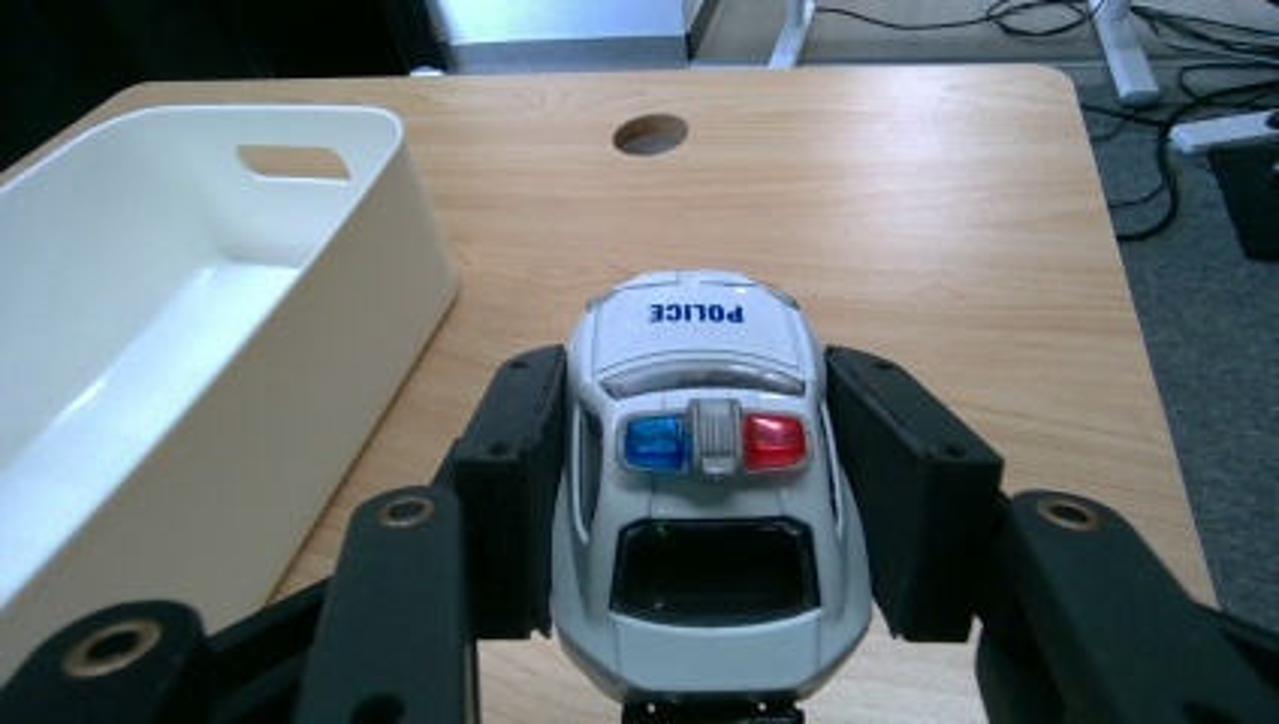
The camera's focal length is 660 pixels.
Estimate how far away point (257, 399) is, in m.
0.22
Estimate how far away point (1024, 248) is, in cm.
31.2
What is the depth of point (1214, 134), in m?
1.27
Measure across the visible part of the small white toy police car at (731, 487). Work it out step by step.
Actual size ≈ 3.7 cm
Opposite edges: (562, 487), (846, 487)
Size in pixels = 846 - 562 = 284 px
